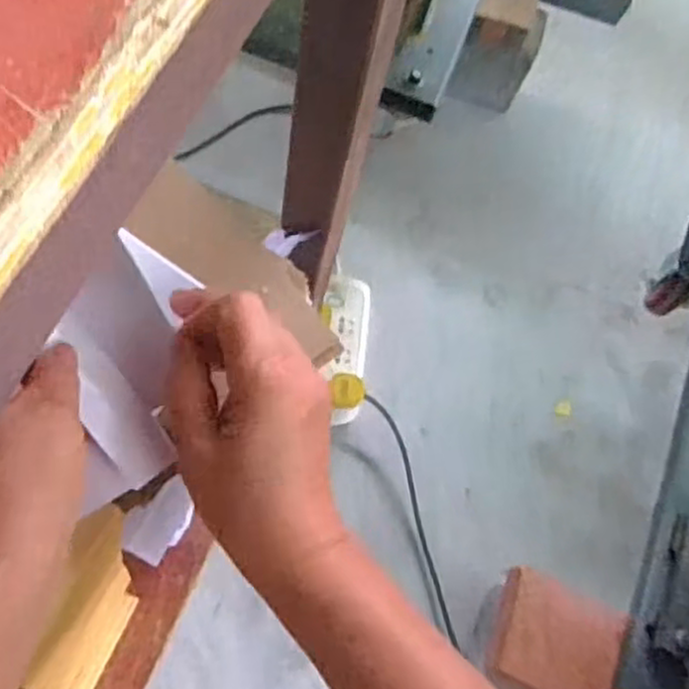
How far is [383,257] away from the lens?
3.554ft

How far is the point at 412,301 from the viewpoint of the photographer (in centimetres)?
108.0

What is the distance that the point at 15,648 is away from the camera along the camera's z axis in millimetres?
275

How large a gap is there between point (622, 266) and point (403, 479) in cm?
46.7

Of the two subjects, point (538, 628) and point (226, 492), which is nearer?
point (226, 492)

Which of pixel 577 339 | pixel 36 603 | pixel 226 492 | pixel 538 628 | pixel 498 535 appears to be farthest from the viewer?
pixel 577 339

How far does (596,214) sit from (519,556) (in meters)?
0.522

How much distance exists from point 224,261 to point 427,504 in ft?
2.114

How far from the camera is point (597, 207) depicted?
1.154m

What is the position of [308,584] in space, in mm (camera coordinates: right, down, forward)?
(-16, 99, 321)

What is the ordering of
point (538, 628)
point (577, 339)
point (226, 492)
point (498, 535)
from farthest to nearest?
point (577, 339)
point (498, 535)
point (538, 628)
point (226, 492)

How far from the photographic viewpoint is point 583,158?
1.175 meters

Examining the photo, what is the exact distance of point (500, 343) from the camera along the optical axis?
1.079 meters

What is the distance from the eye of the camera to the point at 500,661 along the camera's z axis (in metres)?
0.762

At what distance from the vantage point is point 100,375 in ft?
1.200

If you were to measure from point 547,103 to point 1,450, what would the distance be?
3.678 ft

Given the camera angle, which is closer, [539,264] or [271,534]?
[271,534]

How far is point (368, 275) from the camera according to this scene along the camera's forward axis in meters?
1.072

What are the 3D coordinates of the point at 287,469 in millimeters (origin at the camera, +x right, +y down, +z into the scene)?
(-25, 53, 323)

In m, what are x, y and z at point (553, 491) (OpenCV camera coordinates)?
(0.269, 0.186, 1.014)

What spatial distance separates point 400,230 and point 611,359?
0.347 metres

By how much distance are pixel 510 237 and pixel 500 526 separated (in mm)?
412

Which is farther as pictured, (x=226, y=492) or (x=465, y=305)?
(x=465, y=305)
